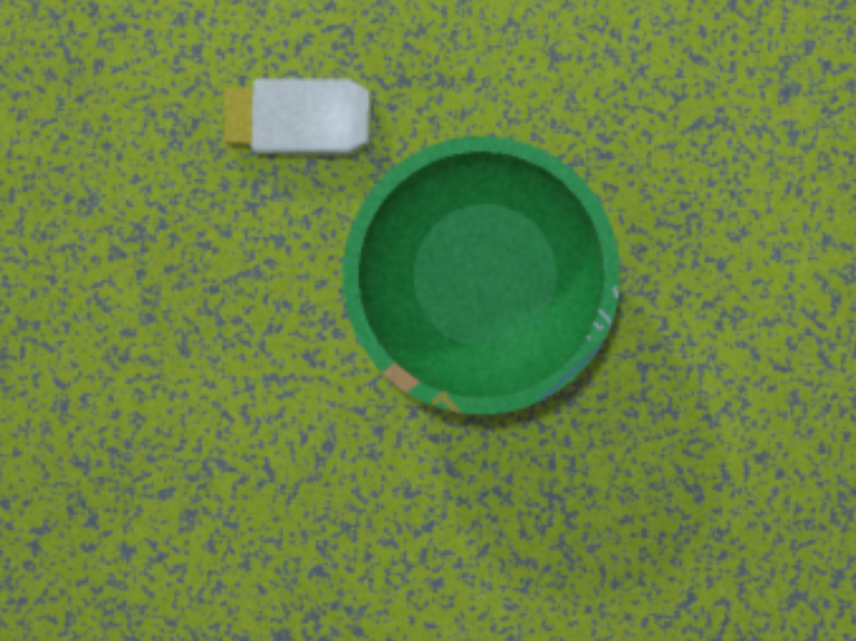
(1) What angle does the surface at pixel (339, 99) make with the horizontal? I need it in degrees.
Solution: ~1 deg
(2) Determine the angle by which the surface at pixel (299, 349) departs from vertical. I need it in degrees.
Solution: ~90 deg
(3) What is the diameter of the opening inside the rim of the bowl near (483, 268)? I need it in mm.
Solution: ~74 mm
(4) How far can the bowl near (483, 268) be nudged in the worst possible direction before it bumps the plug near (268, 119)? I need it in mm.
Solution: ~23 mm
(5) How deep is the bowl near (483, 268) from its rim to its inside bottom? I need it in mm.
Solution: ~27 mm
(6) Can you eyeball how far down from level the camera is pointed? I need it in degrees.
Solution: ~85 deg
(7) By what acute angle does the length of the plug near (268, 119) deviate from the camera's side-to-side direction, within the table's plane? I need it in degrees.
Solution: ~1 deg
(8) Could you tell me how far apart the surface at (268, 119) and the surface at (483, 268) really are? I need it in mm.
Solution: ~85 mm
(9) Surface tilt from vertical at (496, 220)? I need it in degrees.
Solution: ~89 deg
